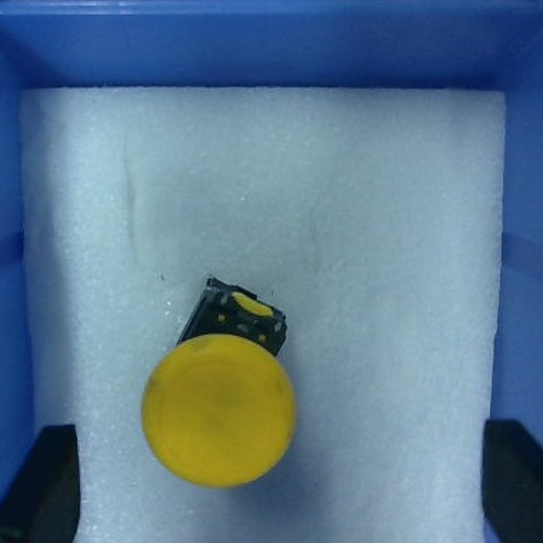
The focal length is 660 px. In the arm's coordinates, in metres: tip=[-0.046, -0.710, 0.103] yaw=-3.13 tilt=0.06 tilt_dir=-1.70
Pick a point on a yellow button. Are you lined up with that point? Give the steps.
Yellow button: at (217, 410)
Where the gripper would land: (274, 434)
Error right in the picture ≈ -0.014 m
Error up in the picture ≈ 0.006 m
Picture right, in the arm's axes = (cos(yaw), sin(yaw)) = (cos(-3.13), sin(-3.13)) = (-1.000, -0.012)
Picture up, in the arm's axes = (-sin(yaw), cos(yaw)) = (0.012, -1.000)
Move = error right × picture right + error up × picture up = -0.014 × (-1.000, -0.012) + 0.006 × (0.012, -1.000) = (0.014, -0.006) m
Goal = tip + move = (-0.046, -0.710) + (0.014, -0.006) = (-0.032, -0.716) m
Distance to move = √(0.014² + (-0.006)²) = 0.015 m
Lined up (within 0.02 m)? 0.015 < 0.02, so yes
